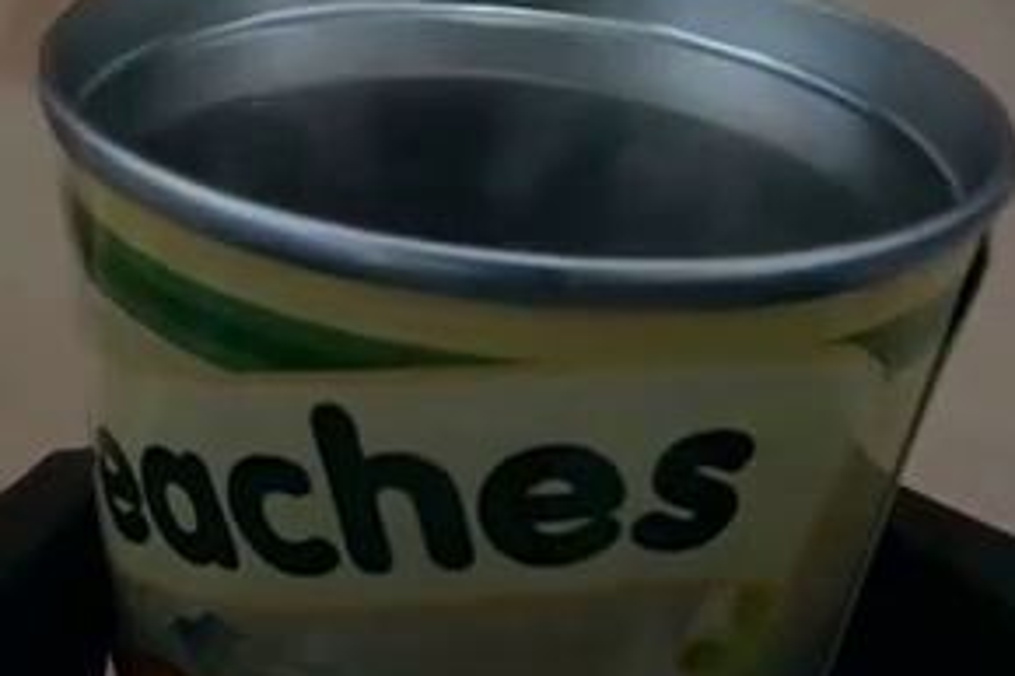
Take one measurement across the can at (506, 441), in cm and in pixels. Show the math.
True size ≈ 5.5 cm
Endpoints: (96, 441), (908, 441)
Size in pixels = 908 - 96 = 812 px
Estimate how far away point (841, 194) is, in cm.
9.4
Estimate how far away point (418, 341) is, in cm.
6.1
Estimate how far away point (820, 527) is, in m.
0.073
